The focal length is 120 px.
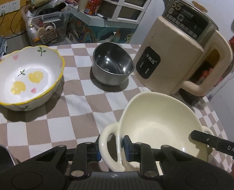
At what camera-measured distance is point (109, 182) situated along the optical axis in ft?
0.162

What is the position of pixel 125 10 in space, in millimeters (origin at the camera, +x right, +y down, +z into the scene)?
(44, -413, 497)

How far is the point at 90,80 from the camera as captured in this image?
9.41 inches

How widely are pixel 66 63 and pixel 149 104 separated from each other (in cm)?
18.9

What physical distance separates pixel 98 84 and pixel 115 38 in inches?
19.51

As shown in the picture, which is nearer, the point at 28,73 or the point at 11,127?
the point at 11,127

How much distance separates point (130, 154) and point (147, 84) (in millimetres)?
197

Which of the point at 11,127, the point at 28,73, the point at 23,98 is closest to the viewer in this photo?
the point at 11,127

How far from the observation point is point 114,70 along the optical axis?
10.64 inches

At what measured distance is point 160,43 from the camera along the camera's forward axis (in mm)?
214

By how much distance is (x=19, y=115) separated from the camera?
0.151 metres

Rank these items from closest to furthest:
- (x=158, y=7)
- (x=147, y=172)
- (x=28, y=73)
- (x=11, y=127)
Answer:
(x=147, y=172)
(x=11, y=127)
(x=28, y=73)
(x=158, y=7)

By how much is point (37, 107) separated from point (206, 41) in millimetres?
313

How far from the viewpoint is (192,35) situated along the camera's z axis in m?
0.171

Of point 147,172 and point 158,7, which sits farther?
point 158,7

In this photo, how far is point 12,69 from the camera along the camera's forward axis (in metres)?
0.178

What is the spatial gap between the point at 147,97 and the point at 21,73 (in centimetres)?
24.2

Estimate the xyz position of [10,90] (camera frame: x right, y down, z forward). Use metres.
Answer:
(-0.193, -0.015, 0.164)

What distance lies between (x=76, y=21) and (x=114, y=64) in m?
0.455

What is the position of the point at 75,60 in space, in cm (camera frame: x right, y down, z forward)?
(-9.3, -8.0, 26.2)

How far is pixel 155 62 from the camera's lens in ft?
0.772

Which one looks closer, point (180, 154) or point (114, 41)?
point (180, 154)

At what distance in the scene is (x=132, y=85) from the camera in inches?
10.32
